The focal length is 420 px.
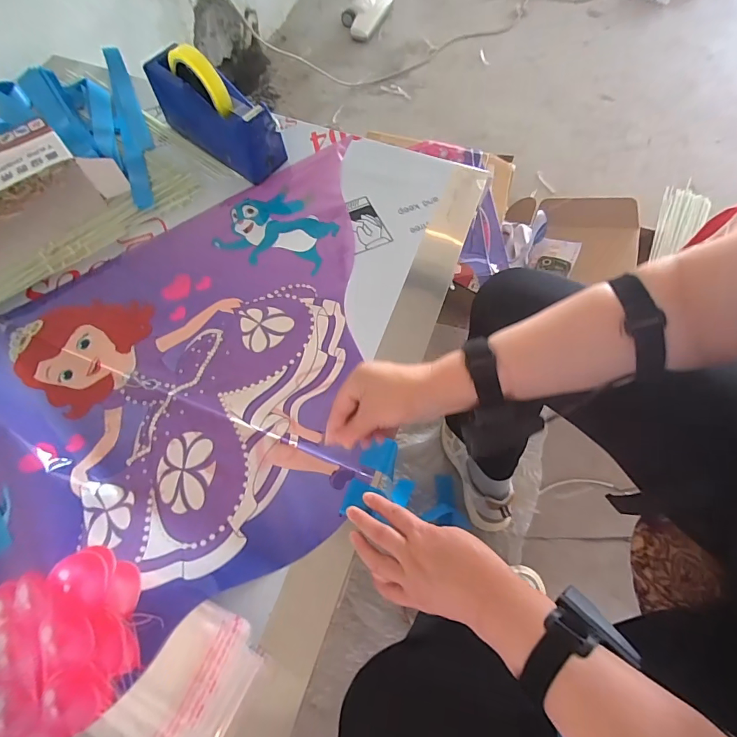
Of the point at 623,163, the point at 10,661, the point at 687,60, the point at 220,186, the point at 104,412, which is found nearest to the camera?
the point at 10,661

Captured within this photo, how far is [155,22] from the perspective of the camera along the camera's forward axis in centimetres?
91.8

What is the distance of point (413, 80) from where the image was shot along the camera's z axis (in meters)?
1.33

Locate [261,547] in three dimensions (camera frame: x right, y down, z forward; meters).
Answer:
(-0.112, 0.187, 0.446)

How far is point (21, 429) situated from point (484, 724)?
56.8cm

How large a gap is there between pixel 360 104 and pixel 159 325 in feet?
3.57

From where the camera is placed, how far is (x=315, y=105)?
129.5 cm

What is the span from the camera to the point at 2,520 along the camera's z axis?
1.406 ft

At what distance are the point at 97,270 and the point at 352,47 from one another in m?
1.19

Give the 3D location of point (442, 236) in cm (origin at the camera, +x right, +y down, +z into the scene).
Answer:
(10.5, -18.7, 59.9)

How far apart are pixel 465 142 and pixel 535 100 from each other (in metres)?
0.26

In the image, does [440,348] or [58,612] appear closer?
[58,612]

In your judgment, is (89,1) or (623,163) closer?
(89,1)

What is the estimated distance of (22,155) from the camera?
0.55m

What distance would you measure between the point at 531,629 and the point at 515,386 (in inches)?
7.65

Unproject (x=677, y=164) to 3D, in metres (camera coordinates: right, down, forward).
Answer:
(0.875, -0.578, 1.197)

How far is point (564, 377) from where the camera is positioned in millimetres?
375

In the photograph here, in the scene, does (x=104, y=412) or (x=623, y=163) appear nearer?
(x=104, y=412)

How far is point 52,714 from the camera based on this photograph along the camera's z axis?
38.4 centimetres

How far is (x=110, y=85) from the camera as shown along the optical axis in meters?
0.69

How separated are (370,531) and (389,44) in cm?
152.7

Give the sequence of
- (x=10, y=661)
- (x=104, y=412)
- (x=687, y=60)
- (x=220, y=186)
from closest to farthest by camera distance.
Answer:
1. (x=10, y=661)
2. (x=104, y=412)
3. (x=220, y=186)
4. (x=687, y=60)

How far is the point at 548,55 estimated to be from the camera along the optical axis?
1.31 meters
